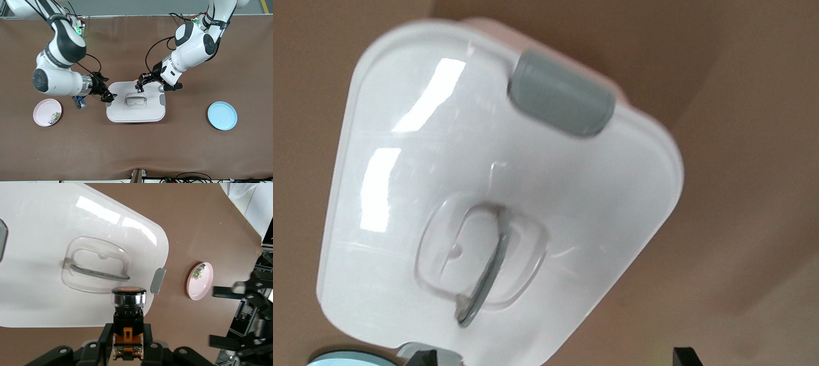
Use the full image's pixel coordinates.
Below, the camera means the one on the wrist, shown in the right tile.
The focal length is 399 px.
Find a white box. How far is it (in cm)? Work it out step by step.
Pixel: (559, 178)
Edge pixels: (336, 161), (639, 253)
Size in the image = sqrt((639 - 336)**2 + (253 - 161)**2) = 317 px
Physical size ~ 23.6 cm
Depth = focal length * physical size / size in the image = 399 * 23.6 / 317 = 29.7 cm
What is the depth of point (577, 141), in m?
0.262
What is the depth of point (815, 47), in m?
0.381
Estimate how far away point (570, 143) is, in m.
0.263
